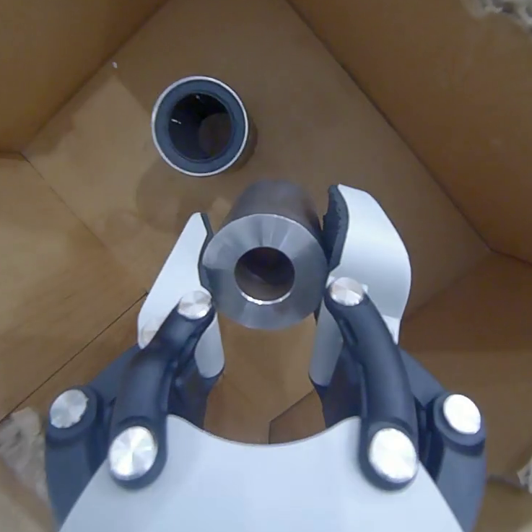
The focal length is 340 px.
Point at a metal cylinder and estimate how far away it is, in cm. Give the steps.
Location: (266, 269)
Opposite edges: (202, 267), (321, 245)
Size in the image = √((321 − 202)² + (267 − 245)²) = 121 px
Real size ≈ 3.7 cm
Depth = focal length × real size ÷ size in the image = 340 × 3.7 ÷ 121 = 10.4 cm
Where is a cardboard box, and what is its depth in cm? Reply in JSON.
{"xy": [525, 73], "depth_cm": 10.4}
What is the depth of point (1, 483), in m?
0.11
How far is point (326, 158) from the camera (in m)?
0.24
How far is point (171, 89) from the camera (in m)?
0.17
